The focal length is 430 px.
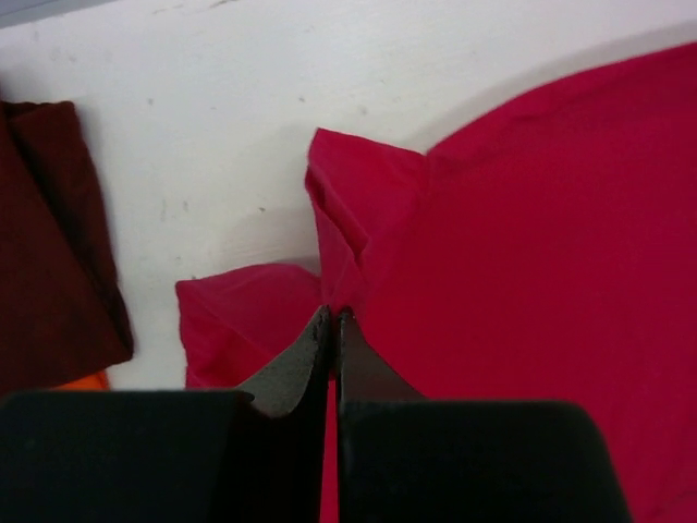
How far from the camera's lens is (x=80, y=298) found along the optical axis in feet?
0.897

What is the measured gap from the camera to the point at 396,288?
280mm

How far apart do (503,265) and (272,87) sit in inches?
7.85

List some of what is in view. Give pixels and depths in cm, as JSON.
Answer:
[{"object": "red fabric", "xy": [359, 233], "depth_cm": 21.8}]

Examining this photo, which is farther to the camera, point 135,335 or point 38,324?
point 135,335

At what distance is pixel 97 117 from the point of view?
295mm

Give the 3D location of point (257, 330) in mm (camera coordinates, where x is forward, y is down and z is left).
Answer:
(221, 34, 51)

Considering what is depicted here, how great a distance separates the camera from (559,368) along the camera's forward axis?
28.6 centimetres

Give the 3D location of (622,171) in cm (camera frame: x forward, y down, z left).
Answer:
(28.4, -6.3, -18.0)

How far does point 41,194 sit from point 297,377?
26.3 cm

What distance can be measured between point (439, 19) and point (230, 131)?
0.164 metres

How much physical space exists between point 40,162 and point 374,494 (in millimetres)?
324

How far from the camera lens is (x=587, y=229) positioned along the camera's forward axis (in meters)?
0.284

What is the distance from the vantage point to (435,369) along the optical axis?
287 mm

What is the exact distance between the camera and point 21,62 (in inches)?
11.54

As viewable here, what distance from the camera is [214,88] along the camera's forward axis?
11.57 inches
